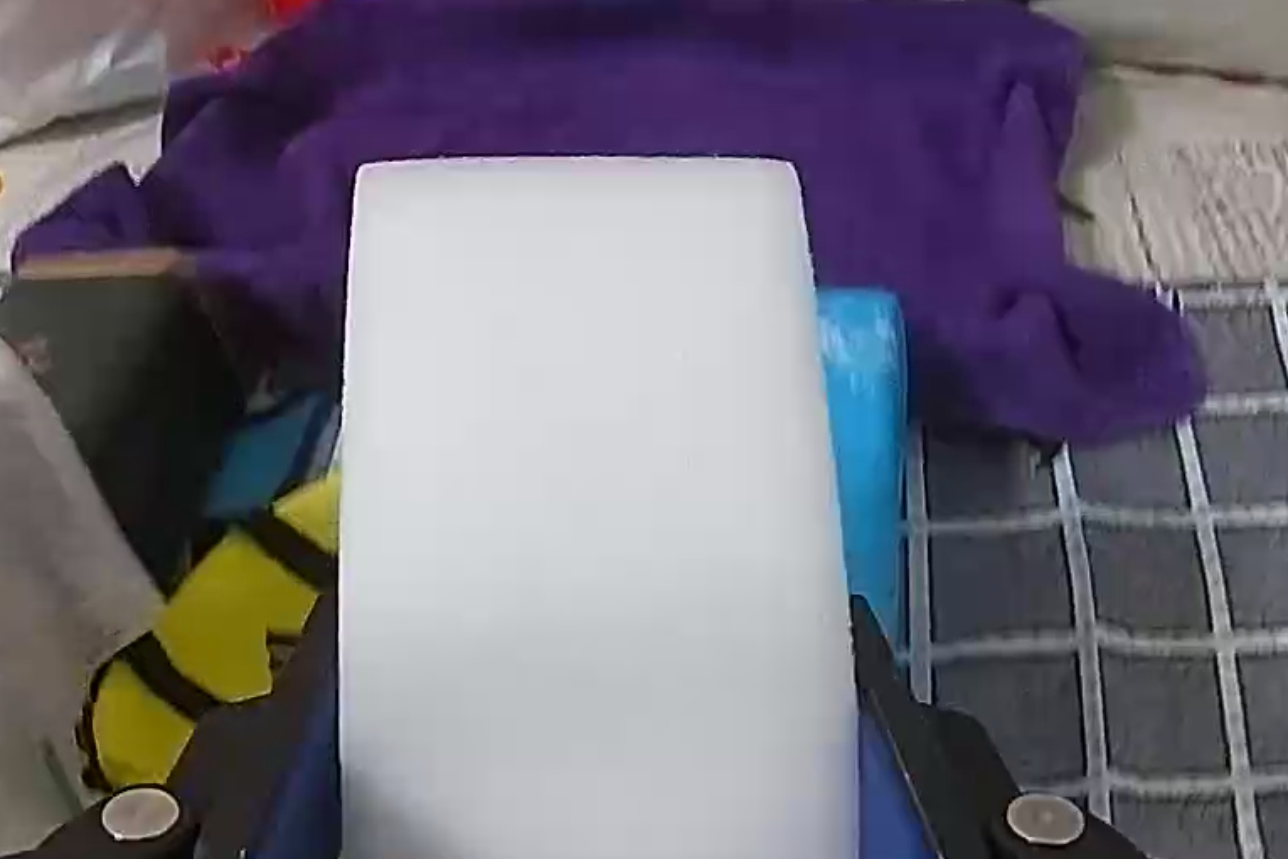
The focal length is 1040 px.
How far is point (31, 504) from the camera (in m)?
0.221
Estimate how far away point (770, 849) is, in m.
0.090
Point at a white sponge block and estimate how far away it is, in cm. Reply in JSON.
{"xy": [593, 632], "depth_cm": 9.7}
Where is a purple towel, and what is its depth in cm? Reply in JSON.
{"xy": [921, 122], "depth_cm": 37.6}
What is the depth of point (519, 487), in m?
0.102
